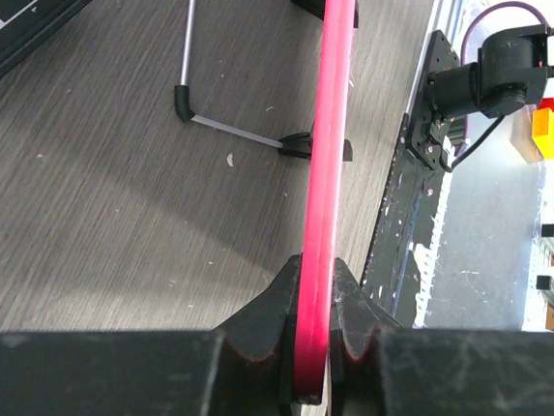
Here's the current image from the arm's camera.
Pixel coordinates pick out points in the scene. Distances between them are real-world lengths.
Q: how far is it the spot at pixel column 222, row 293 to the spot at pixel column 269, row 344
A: Around 10.3 inches.
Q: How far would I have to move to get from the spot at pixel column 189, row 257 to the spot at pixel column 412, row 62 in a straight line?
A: The distance is about 15.6 inches.
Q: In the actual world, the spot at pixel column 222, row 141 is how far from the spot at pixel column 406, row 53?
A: Approximately 12.4 inches.
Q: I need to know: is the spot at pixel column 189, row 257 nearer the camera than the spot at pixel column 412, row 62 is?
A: Yes.
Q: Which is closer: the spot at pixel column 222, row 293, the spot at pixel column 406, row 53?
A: It looks like the spot at pixel column 222, row 293 is nearer.
